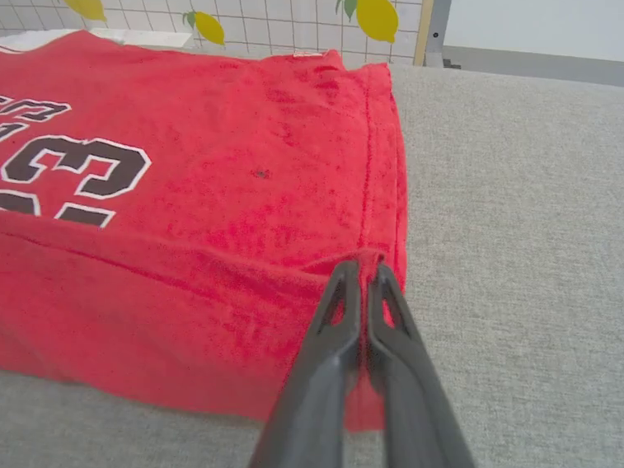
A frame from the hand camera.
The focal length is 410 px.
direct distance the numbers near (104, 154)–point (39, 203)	4.5 cm
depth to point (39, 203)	22.4 cm
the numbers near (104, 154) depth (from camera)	24.9 cm
